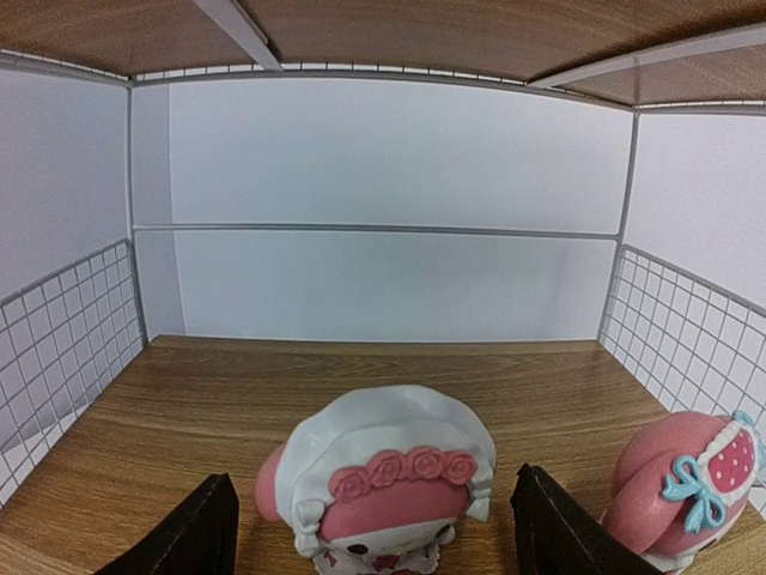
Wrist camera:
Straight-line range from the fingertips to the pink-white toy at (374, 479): 2.7 centimetres.
